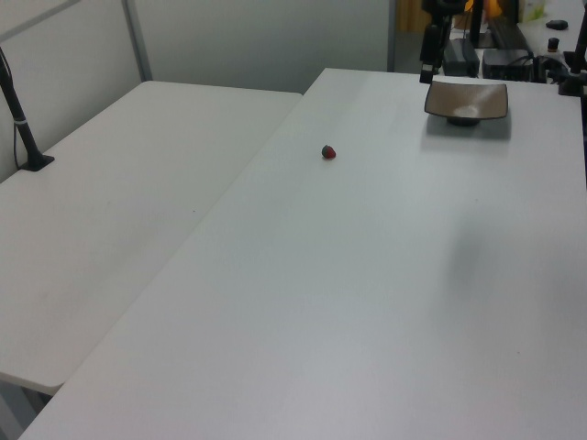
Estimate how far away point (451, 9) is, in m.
0.93
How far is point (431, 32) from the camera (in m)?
0.93
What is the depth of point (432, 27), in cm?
92.6
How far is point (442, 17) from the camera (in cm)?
94.0
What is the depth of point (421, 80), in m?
0.99
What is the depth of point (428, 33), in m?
0.93
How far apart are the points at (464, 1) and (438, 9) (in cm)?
4.6
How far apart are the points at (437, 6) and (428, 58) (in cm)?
8.3
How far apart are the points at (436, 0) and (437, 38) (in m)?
0.06
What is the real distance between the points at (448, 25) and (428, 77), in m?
0.10
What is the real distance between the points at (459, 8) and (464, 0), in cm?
1.5
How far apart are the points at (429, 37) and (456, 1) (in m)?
0.07
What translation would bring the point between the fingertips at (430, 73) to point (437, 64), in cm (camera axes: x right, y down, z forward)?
1.9, -2.5, 3.0
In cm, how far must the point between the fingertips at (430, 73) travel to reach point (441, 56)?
4.9
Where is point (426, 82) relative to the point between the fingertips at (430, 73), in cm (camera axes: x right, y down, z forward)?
-1.6, 2.6, -3.9
